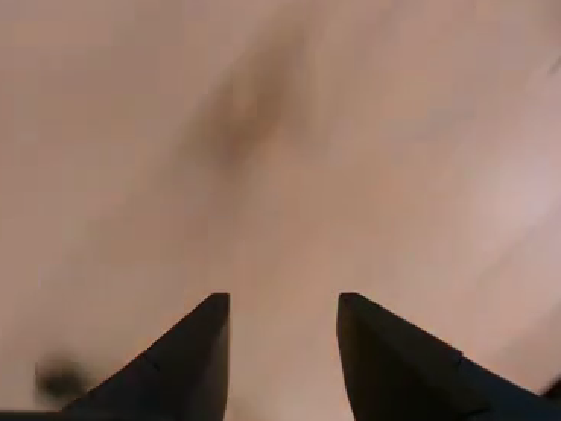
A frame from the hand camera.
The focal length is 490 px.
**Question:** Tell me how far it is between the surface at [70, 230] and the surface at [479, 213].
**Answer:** I get 15.8 centimeters.

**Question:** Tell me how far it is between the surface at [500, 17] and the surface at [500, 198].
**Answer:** I get 7.0 centimeters.

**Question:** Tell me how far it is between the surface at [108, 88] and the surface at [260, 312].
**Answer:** I get 10.0 centimeters.

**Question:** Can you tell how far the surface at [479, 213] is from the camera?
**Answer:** Roughly 20.7 centimeters.

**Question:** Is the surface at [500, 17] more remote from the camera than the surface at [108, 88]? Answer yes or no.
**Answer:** yes

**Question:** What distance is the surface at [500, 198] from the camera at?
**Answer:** Maybe 20.8 centimeters.

